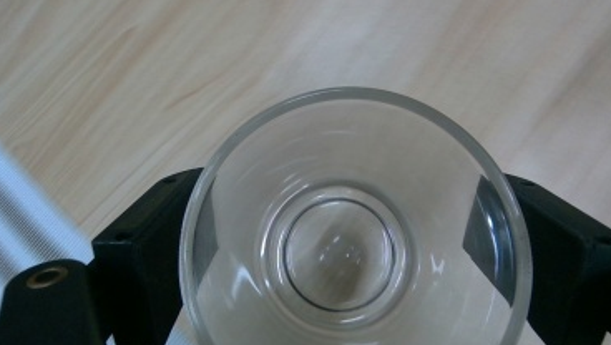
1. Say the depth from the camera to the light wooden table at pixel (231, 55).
The z-distance from the camera to the light wooden table at pixel (231, 55) is 21.8 centimeters.
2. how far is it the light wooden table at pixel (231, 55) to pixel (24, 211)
Taking depth into account, the light wooden table at pixel (231, 55) and pixel (24, 211) are 15.3 centimeters apart.
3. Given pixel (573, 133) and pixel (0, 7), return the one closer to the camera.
Of pixel (573, 133) and pixel (0, 7), nearest the camera position is pixel (573, 133).
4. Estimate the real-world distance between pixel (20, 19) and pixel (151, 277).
Between pixel (20, 19) and pixel (151, 277), the distance is 26.7 centimeters.
